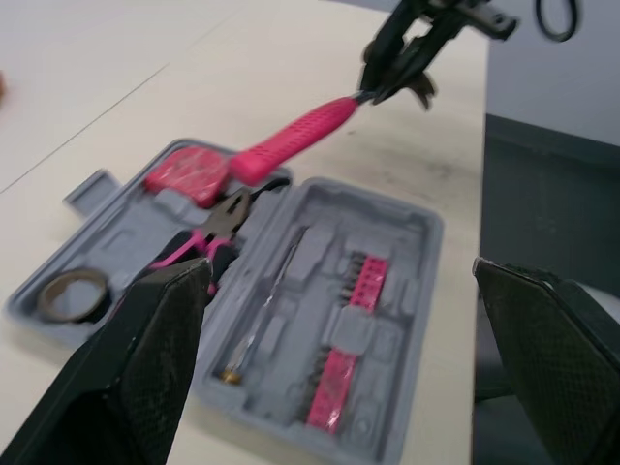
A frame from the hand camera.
Prompt: The pink-handled screwdriver — how wide is it in reality, in centimeters? Format: JSON
Response: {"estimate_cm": 1.9}

Prompt: depth of the pink-handled screwdriver
Report lengths in centimeters. Format: JSON
Response: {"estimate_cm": 23.0}

